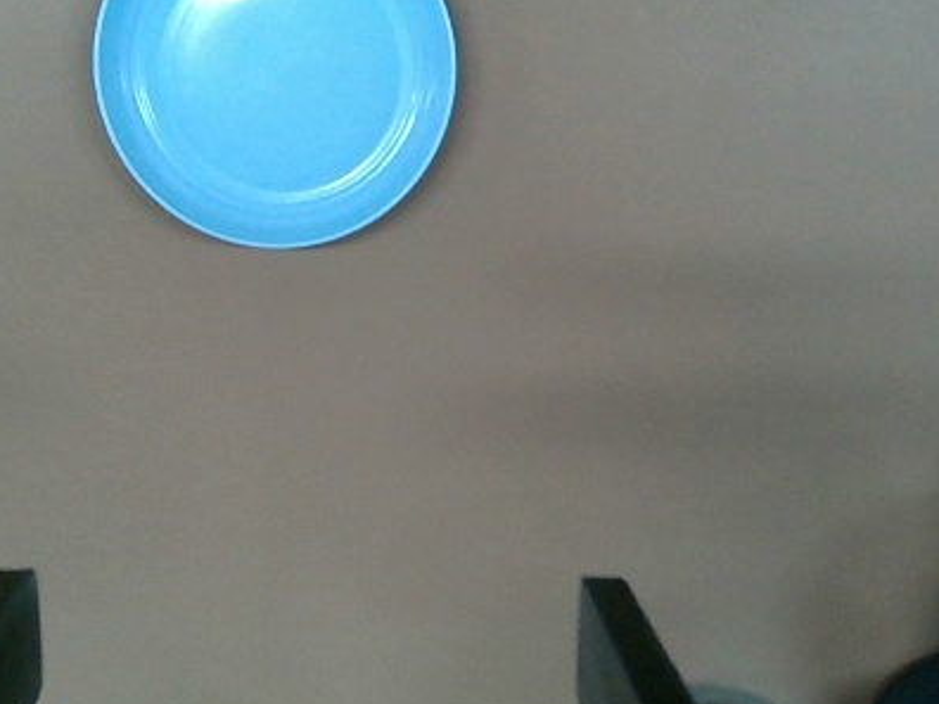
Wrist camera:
Q: Need the left-right offset of the sky-blue plate near column 278, row 62 wrt the fingertips. Report lengths in cm. Round it.
A: 4cm to the left
Q: How far forward, along the gripper's axis, is the sky-blue plate near column 278, row 62 from the tips of the jaws? Report lengths in cm. Round it.
A: 38cm
